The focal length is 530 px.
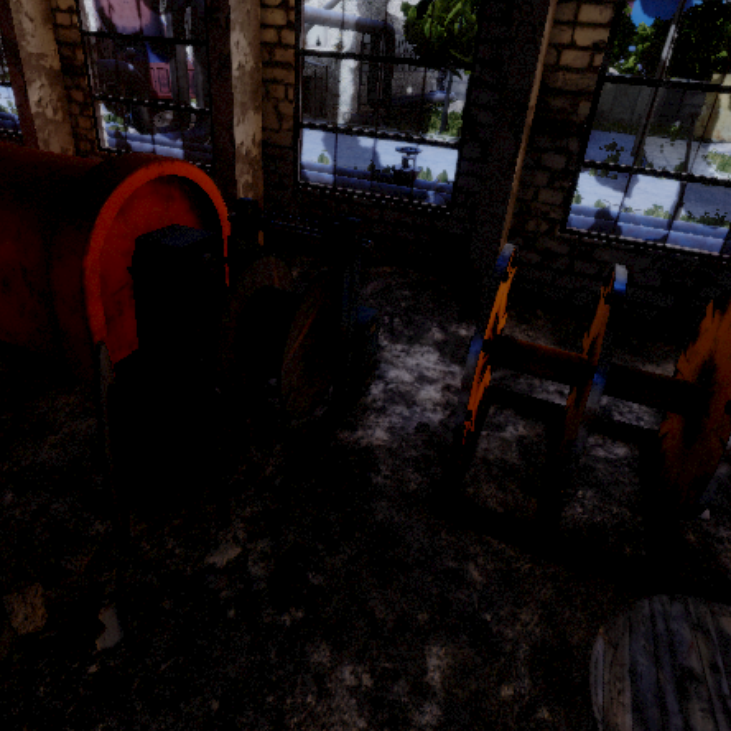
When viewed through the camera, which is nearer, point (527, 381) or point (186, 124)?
point (527, 381)

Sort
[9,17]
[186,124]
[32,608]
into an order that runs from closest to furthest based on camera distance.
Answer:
1. [32,608]
2. [9,17]
3. [186,124]

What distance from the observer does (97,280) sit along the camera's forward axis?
5255 mm

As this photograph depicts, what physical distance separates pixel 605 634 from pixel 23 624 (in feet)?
11.9

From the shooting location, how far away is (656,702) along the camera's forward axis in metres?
2.83

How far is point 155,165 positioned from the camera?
5.51 metres

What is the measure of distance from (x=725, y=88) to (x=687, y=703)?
6.73 meters

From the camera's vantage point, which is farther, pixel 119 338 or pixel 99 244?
pixel 119 338

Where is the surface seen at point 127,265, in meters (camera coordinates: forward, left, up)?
(5.91, 2.71, 1.16)

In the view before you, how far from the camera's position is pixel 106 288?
18.8ft

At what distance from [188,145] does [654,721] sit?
51.0 ft

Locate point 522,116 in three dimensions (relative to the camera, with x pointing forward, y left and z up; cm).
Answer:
(648, -199, 318)

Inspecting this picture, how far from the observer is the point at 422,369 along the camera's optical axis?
6845 millimetres

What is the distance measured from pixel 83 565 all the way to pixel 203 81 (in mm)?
16483

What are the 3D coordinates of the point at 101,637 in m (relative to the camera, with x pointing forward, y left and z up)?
(3.60, 1.75, -1.79)

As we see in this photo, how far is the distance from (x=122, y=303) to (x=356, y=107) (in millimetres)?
30100

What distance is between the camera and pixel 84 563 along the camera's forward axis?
4030mm

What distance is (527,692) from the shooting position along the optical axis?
355 centimetres

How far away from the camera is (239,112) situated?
809cm

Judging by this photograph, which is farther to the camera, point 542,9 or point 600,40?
point 600,40

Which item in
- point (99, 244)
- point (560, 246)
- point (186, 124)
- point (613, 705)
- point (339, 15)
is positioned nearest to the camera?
point (613, 705)

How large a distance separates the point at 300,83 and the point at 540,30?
3.86 m

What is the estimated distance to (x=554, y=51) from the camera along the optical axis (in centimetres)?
669
